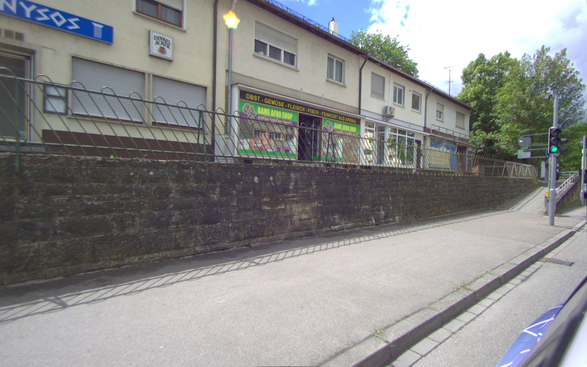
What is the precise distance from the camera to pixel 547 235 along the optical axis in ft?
25.6

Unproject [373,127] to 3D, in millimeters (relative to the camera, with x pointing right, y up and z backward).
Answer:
(4816, 2909, -17395)

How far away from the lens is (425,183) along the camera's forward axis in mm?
10512

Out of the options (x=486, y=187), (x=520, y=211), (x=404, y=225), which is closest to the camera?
(x=404, y=225)

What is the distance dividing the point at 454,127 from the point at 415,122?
7.38m

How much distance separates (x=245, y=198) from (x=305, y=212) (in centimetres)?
156

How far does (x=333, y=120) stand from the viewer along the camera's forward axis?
49.1 feet

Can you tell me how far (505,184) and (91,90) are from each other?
19714mm

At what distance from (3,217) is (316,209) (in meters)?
5.03

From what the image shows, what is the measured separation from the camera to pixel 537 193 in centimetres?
1937

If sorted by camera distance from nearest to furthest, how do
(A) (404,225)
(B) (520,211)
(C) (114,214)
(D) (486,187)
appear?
(C) (114,214), (A) (404,225), (B) (520,211), (D) (486,187)

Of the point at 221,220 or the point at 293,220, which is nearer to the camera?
the point at 221,220

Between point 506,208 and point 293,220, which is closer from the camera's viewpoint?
point 293,220

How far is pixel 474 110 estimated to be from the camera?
33.4 metres

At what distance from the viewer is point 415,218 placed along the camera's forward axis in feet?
31.8

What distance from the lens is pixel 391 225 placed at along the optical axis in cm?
827

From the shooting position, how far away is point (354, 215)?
7.61 m

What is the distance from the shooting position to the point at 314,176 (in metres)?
6.79

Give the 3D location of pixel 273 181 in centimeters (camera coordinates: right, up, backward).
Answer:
(-32, -3, -601)

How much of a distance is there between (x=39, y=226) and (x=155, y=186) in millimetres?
1410

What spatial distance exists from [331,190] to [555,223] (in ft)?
28.2

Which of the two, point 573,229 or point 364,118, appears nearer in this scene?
point 573,229

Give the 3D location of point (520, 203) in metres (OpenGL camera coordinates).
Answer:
(12.31, -1.21, -16.17)
